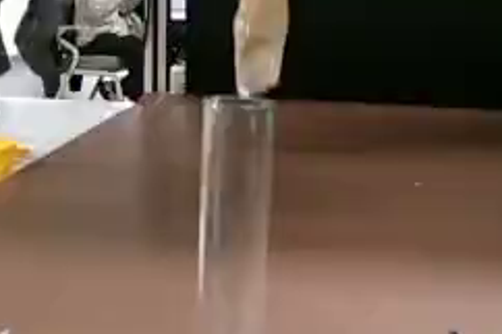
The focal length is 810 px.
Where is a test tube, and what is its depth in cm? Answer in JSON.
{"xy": [235, 127], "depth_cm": 20.9}
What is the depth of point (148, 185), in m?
0.810
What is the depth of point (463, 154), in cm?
99.7
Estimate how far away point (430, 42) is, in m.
1.362
